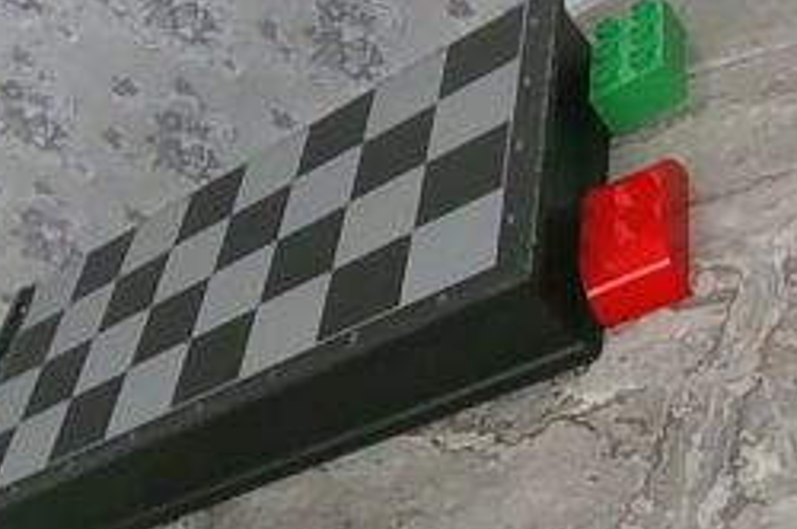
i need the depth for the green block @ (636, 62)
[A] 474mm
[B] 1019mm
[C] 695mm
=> A
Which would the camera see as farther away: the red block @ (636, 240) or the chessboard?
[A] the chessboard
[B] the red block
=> A
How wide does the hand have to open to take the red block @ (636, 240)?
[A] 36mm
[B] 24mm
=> A
